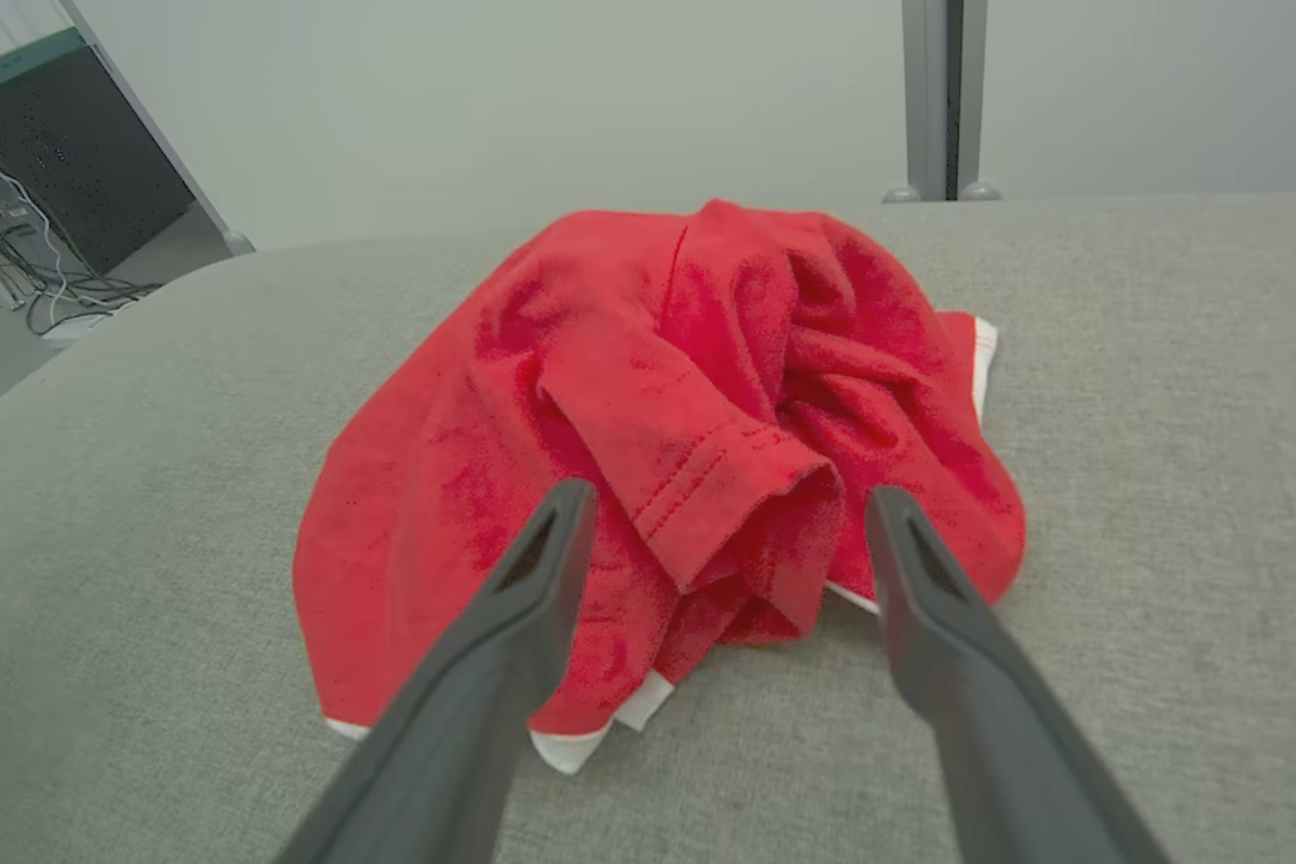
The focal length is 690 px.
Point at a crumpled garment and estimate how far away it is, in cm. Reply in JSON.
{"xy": [671, 385], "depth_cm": 14.4}
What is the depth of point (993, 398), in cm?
24.3
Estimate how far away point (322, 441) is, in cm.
30.7
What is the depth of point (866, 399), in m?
0.17
